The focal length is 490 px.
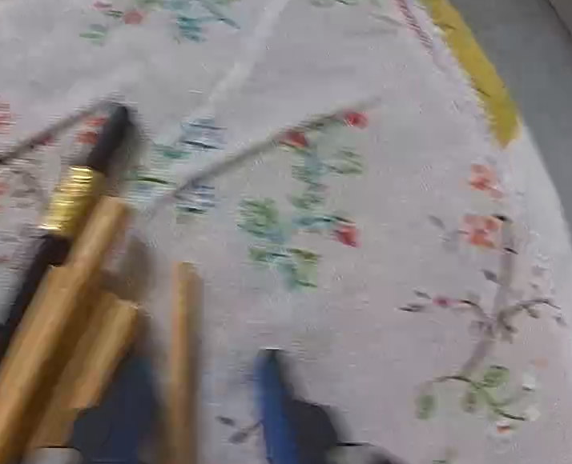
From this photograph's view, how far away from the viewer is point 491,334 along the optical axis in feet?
0.408

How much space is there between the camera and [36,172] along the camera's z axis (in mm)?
115

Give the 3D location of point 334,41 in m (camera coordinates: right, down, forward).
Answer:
(0.015, -0.054, 0.133)

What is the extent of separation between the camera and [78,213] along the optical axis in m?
0.107

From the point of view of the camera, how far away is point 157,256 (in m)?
0.116

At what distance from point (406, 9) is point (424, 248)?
73mm

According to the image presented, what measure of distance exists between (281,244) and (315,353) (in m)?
0.028

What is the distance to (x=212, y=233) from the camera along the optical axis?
119 mm

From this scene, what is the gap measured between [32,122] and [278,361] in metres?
0.089

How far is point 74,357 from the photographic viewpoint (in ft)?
0.324

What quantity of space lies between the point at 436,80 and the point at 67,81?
0.104m

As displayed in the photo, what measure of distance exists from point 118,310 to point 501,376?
0.101m

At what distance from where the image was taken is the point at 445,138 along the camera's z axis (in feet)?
0.433

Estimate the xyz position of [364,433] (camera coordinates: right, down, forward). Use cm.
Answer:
(2.1, 5.0, 11.6)

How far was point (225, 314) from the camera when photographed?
4.58 inches

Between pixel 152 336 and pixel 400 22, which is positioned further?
pixel 400 22

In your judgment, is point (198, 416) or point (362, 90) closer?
point (198, 416)

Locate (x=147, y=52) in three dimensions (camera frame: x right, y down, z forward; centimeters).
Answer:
(-3.7, -5.0, 12.5)

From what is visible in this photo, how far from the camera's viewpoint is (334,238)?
0.404ft

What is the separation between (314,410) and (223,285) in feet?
0.131

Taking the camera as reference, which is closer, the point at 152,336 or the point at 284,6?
the point at 152,336
